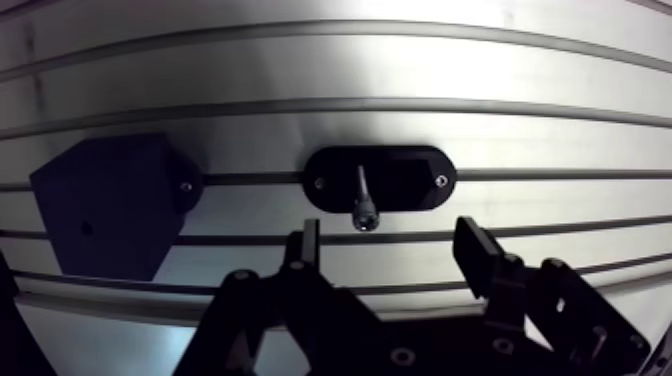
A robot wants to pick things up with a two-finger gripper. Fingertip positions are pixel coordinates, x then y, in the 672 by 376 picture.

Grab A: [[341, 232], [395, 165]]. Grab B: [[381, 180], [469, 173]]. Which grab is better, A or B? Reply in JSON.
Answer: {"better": "A", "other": "finger_hits_object"}

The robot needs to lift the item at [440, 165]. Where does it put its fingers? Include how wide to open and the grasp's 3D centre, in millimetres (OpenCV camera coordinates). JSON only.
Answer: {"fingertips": [[411, 232], [435, 118]], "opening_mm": 86, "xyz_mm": [70, -9, 258]}

